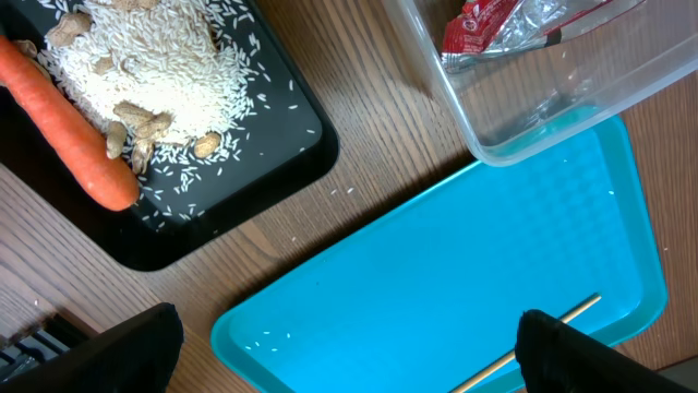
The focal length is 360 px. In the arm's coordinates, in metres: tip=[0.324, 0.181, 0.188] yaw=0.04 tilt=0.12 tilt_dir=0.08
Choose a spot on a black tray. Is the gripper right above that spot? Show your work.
Black tray: pixel (287, 156)
Where the gripper would land: (317, 130)
Error right in the picture: about -0.024 m
Error up in the picture: about -0.021 m
Picture right, in the arm's axes = (cos(yaw), sin(yaw)) = (cos(0.04), sin(0.04)) = (0.999, 0.040)
Picture up, in the arm's axes = (-sin(yaw), cos(yaw)) = (-0.040, 0.999)
Move = error right * picture right + error up * picture up = -0.024 * (0.999, 0.040) + (-0.021) * (-0.040, 0.999) = (-0.023, -0.022) m
Target = tip + move = (0.324, 0.181) + (-0.023, -0.022) = (0.301, 0.159) m
Distance to move = sqrt((-0.023)^2 + (-0.022)^2) = 0.032 m
Lined up (within 0.02 m)? 0.032 >= 0.02, so no
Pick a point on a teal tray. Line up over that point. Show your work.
Teal tray: pixel (388, 318)
Where the gripper would land: (317, 130)
Error right in the picture: about 0.068 m
Error up in the picture: about -0.199 m
Picture right, in the arm's axes = (cos(yaw), sin(yaw)) = (cos(0.04), sin(0.04)) = (0.999, 0.040)
Picture up, in the arm's axes = (-sin(yaw), cos(yaw)) = (-0.040, 0.999)
Move = error right * picture right + error up * picture up = 0.068 * (0.999, 0.040) + (-0.199) * (-0.040, 0.999) = (0.076, -0.196) m
Target = tip + move = (0.324, 0.181) + (0.076, -0.196) = (0.400, -0.015) m
Distance to move = sqrt(0.076^2 + (-0.196)^2) = 0.210 m
Lined up to begin with (within 0.02 m)? 0.210 >= 0.02, so no
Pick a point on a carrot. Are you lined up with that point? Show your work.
Carrot: pixel (105, 176)
Where the gripper would land: (317, 130)
Error right in the picture: about -0.146 m
Error up in the picture: about -0.022 m
Picture right, in the arm's axes = (cos(yaw), sin(yaw)) = (cos(0.04), sin(0.04)) = (0.999, 0.040)
Picture up, in the arm's axes = (-sin(yaw), cos(yaw)) = (-0.040, 0.999)
Move = error right * picture right + error up * picture up = -0.146 * (0.999, 0.040) + (-0.022) * (-0.040, 0.999) = (-0.145, -0.028) m
Target = tip + move = (0.324, 0.181) + (-0.145, -0.028) = (0.179, 0.153) m
Distance to move = sqrt((-0.145)^2 + (-0.028)^2) = 0.148 m
Lined up (within 0.02 m)? 0.148 >= 0.02, so no
